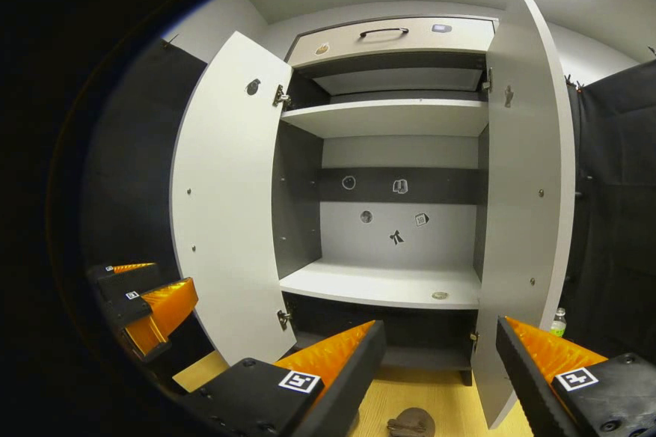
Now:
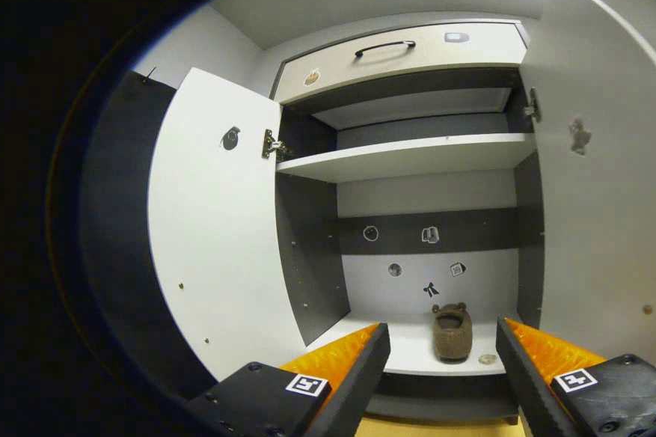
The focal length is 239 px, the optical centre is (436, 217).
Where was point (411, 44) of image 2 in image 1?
[405, 31]
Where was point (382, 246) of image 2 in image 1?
[357, 194]
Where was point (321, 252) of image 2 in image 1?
[303, 198]
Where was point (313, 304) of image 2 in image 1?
[290, 242]
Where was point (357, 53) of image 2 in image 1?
[362, 34]
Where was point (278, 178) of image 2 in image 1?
[281, 125]
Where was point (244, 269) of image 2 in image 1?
[244, 190]
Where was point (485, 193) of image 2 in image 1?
[451, 155]
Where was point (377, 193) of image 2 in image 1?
[359, 150]
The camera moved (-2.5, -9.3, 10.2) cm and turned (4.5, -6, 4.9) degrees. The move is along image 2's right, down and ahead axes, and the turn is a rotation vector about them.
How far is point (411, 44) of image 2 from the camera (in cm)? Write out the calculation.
Match in image 1: (405, 31)
Lens distortion: too large to triangulate
Depth ≈ 32.9 cm
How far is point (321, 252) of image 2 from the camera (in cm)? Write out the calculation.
Match in image 1: (303, 198)
Lens distortion: too large to triangulate
Depth ≈ 55.1 cm
